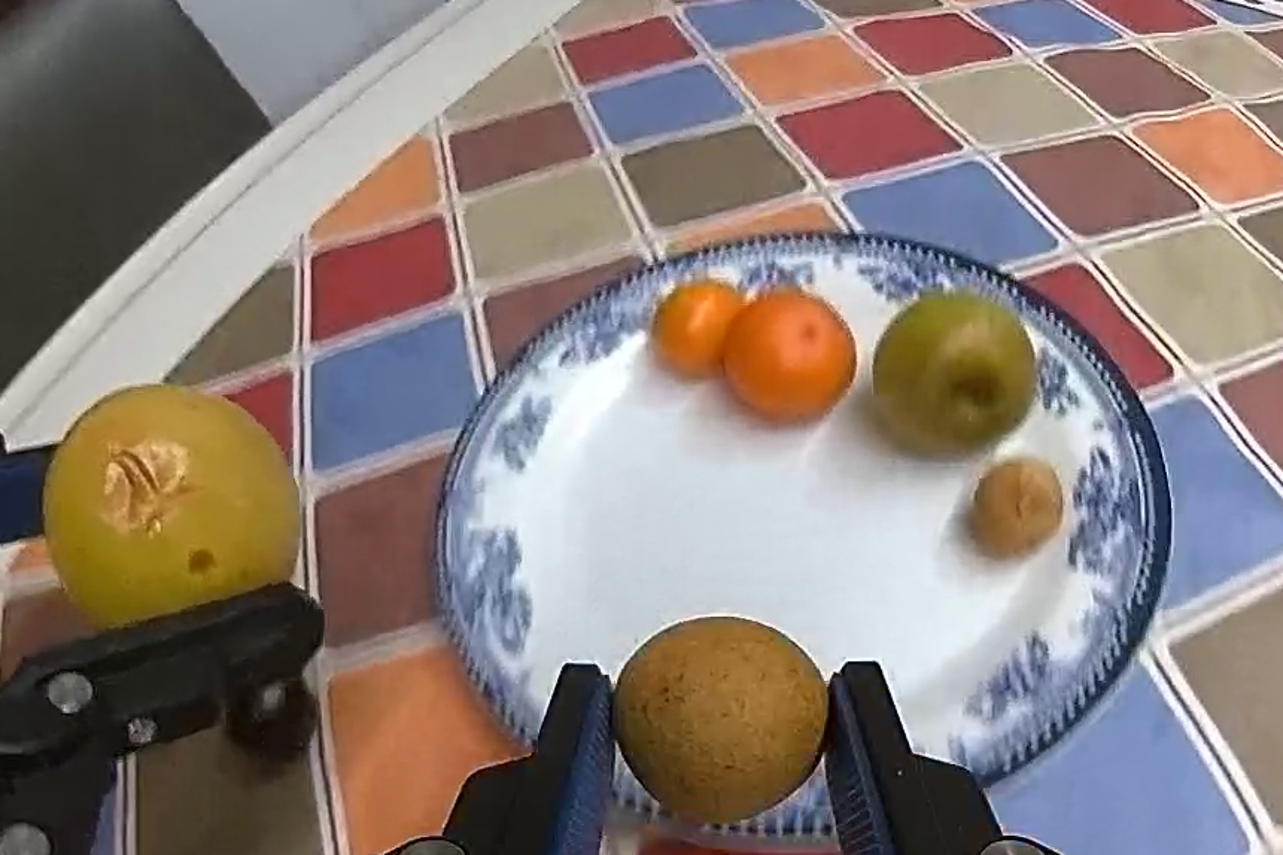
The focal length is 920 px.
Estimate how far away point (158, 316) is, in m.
0.391
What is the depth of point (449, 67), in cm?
51.2
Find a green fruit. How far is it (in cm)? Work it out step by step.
Pixel: (957, 355)
Opposite edges: (953, 292), (953, 455)
Size in the image = 455 - 292 = 163 px
Real size ≈ 4.7 cm
Distance from the camera = focal length · real size / size in the image = 920 · 4.7 / 163 = 26.5 cm
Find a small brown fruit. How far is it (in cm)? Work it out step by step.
Pixel: (1015, 510)
Opposite edges: (1016, 459), (1016, 556)
Size in the image = 556 - 459 = 97 px
Real size ≈ 2.7 cm
Distance from the camera = focal length · real size / size in the image = 920 · 2.7 / 97 = 25.6 cm
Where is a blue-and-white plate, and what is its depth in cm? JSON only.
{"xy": [617, 496], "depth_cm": 28.3}
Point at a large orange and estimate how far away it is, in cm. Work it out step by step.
Pixel: (783, 362)
Opposite edges: (742, 310), (835, 403)
Size in the image = √((835 - 742)² + (403 - 310)²) = 132 px
Real size ≈ 4.0 cm
Distance from the camera = focal length · real size / size in the image = 920 · 4.0 / 132 = 27.9 cm
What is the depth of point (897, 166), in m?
0.385
